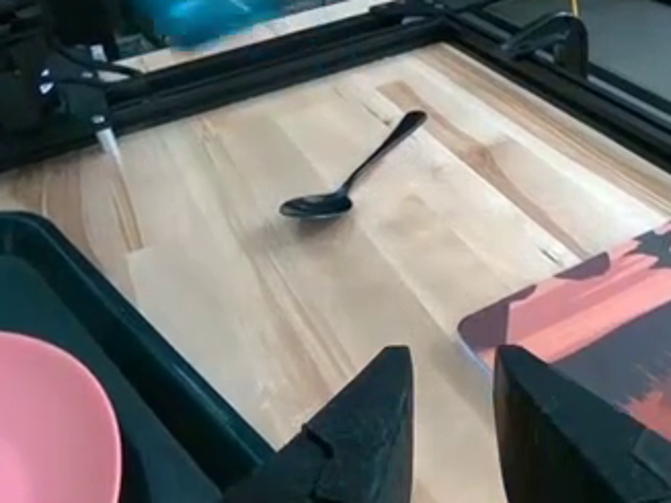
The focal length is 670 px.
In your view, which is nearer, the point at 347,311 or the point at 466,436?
the point at 466,436

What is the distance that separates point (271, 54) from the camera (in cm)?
61.3

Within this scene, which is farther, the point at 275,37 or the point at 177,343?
the point at 275,37

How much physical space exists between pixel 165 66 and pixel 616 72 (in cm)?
222.6

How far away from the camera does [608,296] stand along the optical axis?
0.309 metres

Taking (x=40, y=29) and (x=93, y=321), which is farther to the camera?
(x=40, y=29)

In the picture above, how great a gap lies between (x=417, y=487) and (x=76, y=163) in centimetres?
38.2

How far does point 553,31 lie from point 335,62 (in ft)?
0.612

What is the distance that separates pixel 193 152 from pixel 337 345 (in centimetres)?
24.4

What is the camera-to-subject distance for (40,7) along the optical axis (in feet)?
1.633

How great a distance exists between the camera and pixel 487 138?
46.0 centimetres

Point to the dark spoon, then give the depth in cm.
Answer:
(353, 177), 44.0 cm

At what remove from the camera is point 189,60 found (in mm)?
649

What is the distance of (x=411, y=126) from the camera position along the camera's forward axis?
488 mm

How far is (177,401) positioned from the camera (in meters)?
0.293

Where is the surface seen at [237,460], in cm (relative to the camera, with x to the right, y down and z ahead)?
(-3.7, 8.0, 25.9)

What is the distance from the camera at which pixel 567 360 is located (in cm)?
28.3

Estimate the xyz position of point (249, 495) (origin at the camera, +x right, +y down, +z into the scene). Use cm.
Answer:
(-0.8, 2.2, 6.2)
